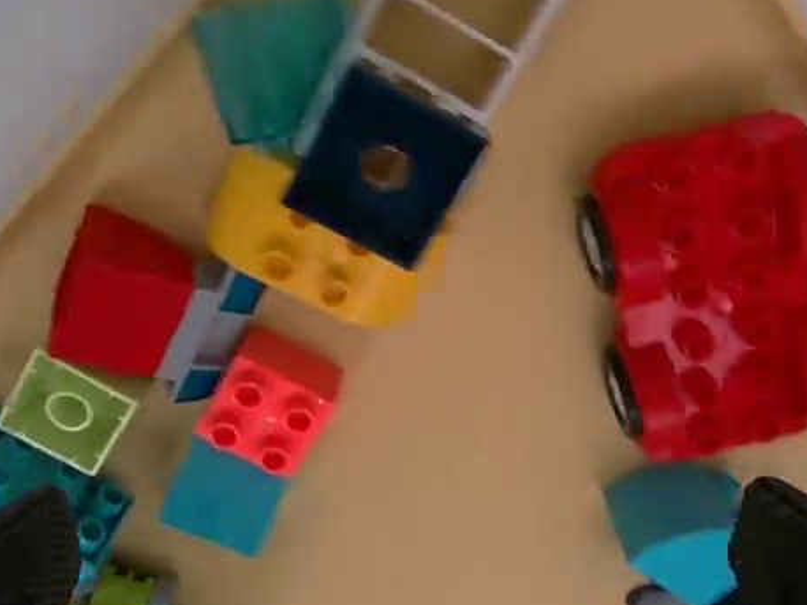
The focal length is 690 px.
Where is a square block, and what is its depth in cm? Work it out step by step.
Pixel: (386, 163)
Opposite edges: (349, 237), (420, 101)
Size in pixels = sqrt((420 - 349)^2 + (237 - 101)^2) = 153 px
Actual size: about 3.2 cm
Depth = focal length * actual size / size in pixels = 690 * 3.2 / 153 = 14.4 cm
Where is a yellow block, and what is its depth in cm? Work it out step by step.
Pixel: (270, 242)
Opposite edges: (215, 200), (420, 285)
Size in pixels = sqrt((420 - 215)^2 + (285 - 200)^2) = 222 px
Actual size: about 6.0 cm
Depth = focal length * actual size / size in pixels = 690 * 6.0 / 222 = 18.6 cm
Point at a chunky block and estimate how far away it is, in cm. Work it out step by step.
Pixel: (59, 410)
Opposite edges: (14, 386), (117, 440)
Size in pixels = sqrt((117 - 14)^2 + (440 - 386)^2) = 116 px
Actual size: about 3.3 cm
Depth = focal length * actual size / size in pixels = 690 * 3.3 / 116 = 19.6 cm
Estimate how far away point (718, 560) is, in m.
0.21
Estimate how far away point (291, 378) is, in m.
0.20
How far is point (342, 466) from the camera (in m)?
0.23
